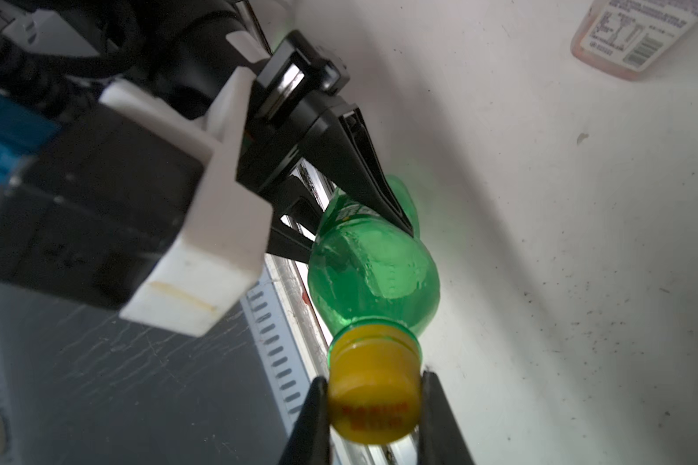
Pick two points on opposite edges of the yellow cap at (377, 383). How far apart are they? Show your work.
Physical size ≈ 2.4 cm
Opposite edges: (328, 383), (420, 383)
Size in the image = 420 - 328 = 92 px
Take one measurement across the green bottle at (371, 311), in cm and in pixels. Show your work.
Physical size ≈ 4.7 cm
Opposite edges: (324, 319), (438, 301)
Size in the image = sqrt((438 - 324)^2 + (319 - 301)^2) = 115 px
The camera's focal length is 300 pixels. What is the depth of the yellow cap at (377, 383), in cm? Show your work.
Depth = focal length * physical size / size in the image = 300 * 2.4 / 92 = 7.8 cm
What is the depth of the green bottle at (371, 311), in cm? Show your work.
Depth = focal length * physical size / size in the image = 300 * 4.7 / 115 = 12.3 cm
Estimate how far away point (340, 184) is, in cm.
13.7
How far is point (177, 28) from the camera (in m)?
0.12
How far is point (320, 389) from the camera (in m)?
0.08
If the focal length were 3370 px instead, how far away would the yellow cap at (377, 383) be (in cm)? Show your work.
Depth = focal length * physical size / size in the image = 3370 * 2.4 / 92 = 87.9 cm
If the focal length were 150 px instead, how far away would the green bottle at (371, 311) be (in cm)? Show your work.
Depth = focal length * physical size / size in the image = 150 * 4.7 / 115 = 6.1 cm
